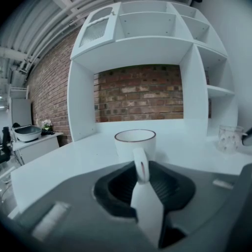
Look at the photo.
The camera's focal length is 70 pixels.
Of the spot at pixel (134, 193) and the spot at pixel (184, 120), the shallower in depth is the spot at pixel (134, 193).
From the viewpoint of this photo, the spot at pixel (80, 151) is 11.6 in away.
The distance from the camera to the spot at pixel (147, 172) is 3.7 in.
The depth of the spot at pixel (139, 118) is 23.5 in.
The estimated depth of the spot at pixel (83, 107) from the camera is 19.2 in.
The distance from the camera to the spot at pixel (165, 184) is 2.4 in.
